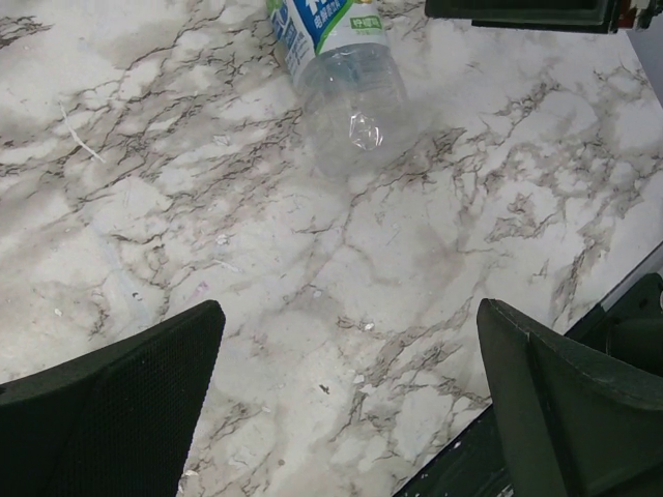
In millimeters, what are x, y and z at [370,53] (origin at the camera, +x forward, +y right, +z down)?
(295, 26, -128)

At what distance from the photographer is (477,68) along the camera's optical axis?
0.406 metres

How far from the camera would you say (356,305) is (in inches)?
12.89

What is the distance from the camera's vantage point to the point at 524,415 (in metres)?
0.105

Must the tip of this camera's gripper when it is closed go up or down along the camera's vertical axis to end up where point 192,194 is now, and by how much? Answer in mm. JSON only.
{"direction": "up", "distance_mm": 56}

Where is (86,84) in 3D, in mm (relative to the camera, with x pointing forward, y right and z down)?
(290, -150, -101)

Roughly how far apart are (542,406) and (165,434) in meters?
0.088

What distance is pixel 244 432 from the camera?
0.942ft

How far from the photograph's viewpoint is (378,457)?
12.35 inches

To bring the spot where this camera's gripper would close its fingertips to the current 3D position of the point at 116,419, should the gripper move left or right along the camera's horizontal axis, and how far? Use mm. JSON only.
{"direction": "left", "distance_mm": 47}

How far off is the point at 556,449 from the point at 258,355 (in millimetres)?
232

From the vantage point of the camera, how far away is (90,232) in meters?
0.277

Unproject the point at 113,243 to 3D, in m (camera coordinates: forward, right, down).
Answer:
(0.280, -0.130, -0.003)

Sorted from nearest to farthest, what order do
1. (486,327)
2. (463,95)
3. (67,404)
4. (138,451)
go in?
(67,404), (138,451), (486,327), (463,95)

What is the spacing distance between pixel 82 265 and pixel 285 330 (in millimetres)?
127

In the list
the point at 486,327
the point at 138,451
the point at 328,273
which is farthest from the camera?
the point at 328,273

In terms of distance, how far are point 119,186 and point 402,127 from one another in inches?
8.27

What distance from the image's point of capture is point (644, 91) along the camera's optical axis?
49.5cm

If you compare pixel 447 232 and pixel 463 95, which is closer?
pixel 447 232

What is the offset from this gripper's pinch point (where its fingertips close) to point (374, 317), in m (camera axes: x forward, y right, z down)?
(0.182, 0.026, 0.031)

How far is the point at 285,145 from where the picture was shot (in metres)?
0.328

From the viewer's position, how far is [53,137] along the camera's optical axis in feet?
0.914

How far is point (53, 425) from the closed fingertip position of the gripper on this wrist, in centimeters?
9.1

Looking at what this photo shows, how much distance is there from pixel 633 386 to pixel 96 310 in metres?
0.274

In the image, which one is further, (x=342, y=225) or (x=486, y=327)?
(x=342, y=225)

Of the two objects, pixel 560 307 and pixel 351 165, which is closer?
pixel 351 165

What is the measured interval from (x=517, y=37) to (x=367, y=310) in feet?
1.044
